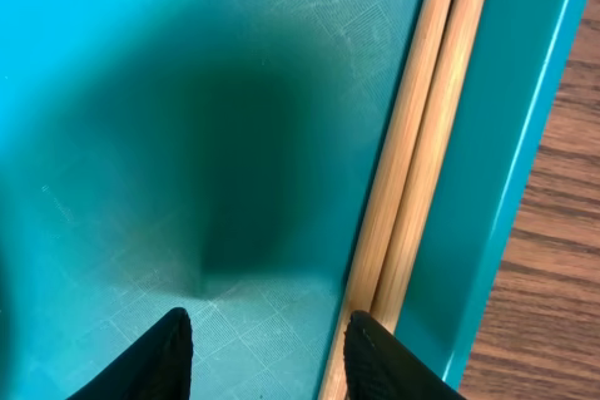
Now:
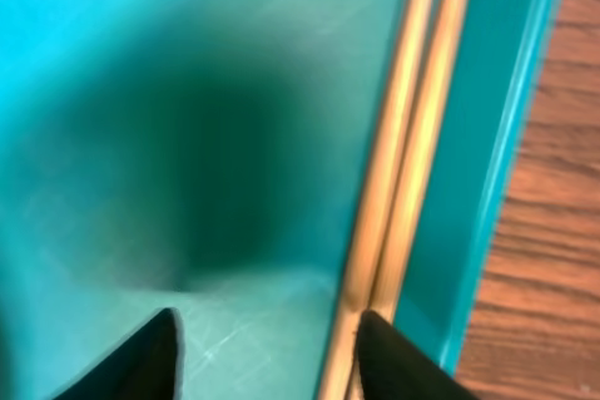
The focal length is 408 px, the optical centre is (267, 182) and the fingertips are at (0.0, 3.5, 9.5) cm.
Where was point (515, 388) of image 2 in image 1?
[542, 358]
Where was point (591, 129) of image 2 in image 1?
out of view
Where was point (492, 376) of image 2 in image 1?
[517, 344]
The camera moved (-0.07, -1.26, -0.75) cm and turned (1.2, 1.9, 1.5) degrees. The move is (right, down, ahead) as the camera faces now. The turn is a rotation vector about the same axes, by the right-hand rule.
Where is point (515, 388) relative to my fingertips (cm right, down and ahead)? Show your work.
Same point in image 1: (542, 358)
Lens distortion: small
With the camera's turn undone = (542, 358) rotated by (-1.2, -1.9, -1.5) degrees = (530, 357)
Shift in y = 357 - 388 = -31 px
Pixels from centre = 357 - 182 = 175 px
Depth = (focal length · move down - pixels from centre · move ahead) / shift = (408 · (-1.26) - 175 · (-0.75)) / (-31) = (-514.08 - (-131.25)) / (-31) = -382.83 / (-31) = 12.3 cm
Right of the camera ≈ 7.6 cm
Down from the camera ≈ 6.2 cm
Offset = (right, down, depth) - fingertips = (7.6, 6.2, 12.3) - (0.0, 3.5, 9.5) = (7.6, 2.7, 2.8) cm
Between the fingers? no
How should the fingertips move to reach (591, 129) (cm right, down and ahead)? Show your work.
Same point in image 1: out of view, so can't triangulate
Depth ≈ 10.8 cm
Right of the camera = (x - centre x) · depth / focal length = (591 - 267) · 10.8 / 408 = 8.6 cm
Down from the camera = (y - centre y) · depth / focal length = (129 - 182) · 10.8 / 408 = -1.4 cm
Offset = (right, down, depth) - fingertips = (8.6, -1.4, 10.8) - (0.0, 3.5, 9.5) = (8.6, -4.9, 1.3) cm
Between the fingers? no
